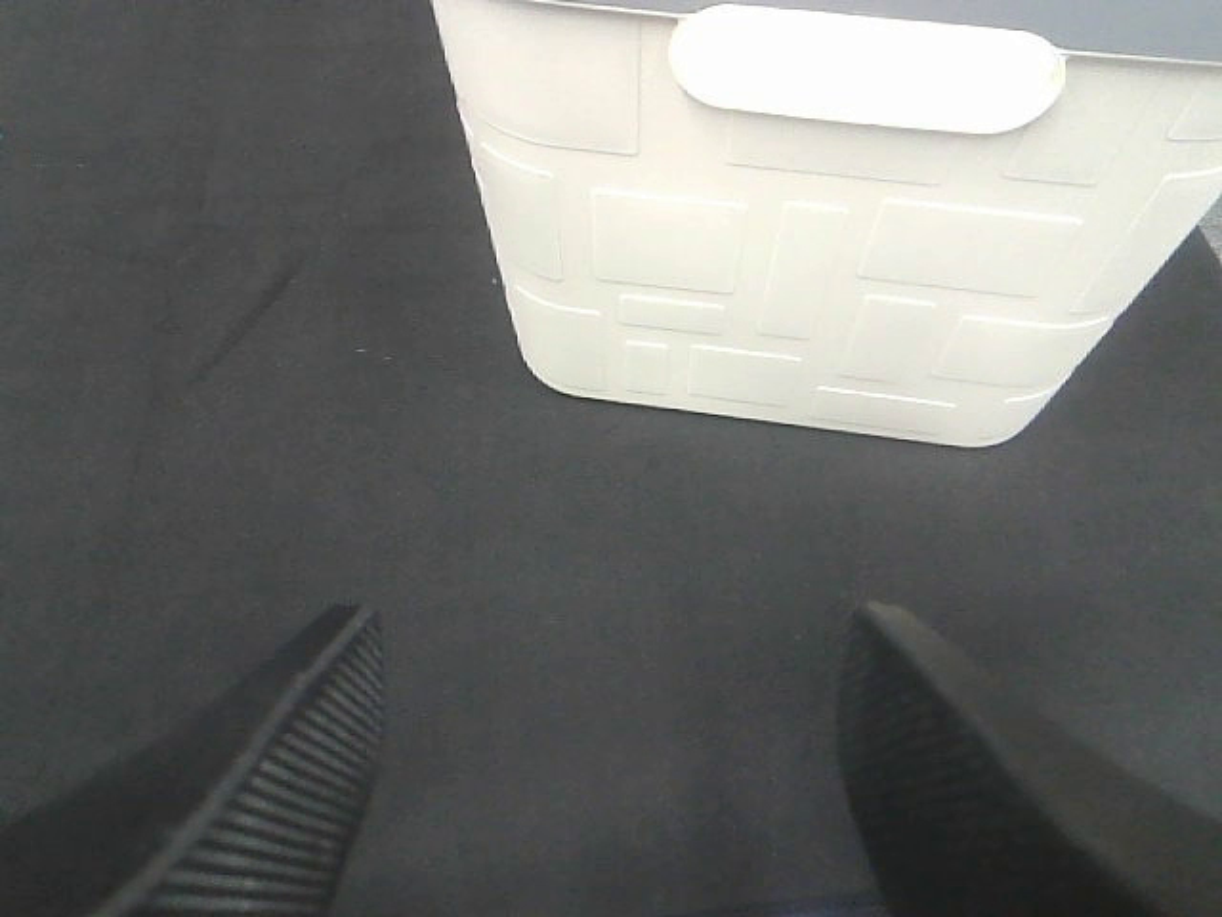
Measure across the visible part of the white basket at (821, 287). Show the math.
Physical size ~ 20.8 cm
Edge pixels: (487, 224), (1198, 224)
Size in the image = 1198 - 487 = 711 px
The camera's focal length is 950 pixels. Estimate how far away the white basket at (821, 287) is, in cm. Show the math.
Distance from the camera = focal length * physical size / size in the image = 950 * 20.8 / 711 = 27.8 cm
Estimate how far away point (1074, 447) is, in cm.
37.7
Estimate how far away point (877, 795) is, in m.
0.10
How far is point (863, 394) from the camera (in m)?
0.35
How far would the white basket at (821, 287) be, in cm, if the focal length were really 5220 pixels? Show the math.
Distance from the camera = focal length * physical size / size in the image = 5220 * 20.8 / 711 = 152.7 cm
